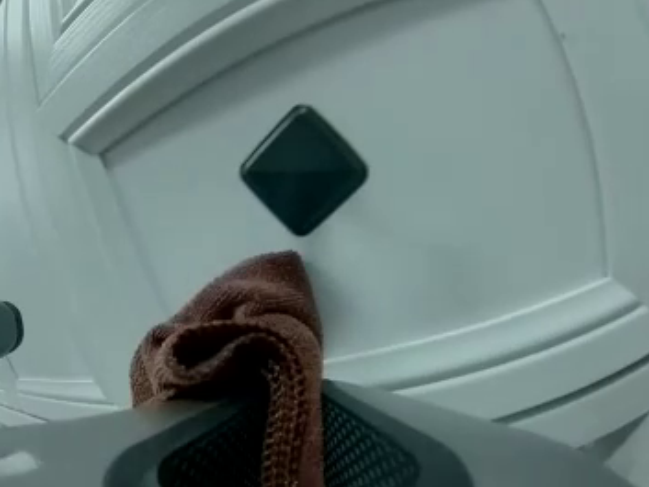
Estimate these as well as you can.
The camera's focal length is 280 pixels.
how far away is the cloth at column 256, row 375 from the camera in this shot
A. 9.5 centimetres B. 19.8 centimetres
A. 9.5 centimetres
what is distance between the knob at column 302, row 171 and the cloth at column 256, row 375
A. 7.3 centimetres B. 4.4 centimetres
A. 7.3 centimetres
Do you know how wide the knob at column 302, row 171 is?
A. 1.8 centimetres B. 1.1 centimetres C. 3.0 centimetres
C. 3.0 centimetres
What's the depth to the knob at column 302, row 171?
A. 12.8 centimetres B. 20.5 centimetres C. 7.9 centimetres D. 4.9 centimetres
C. 7.9 centimetres
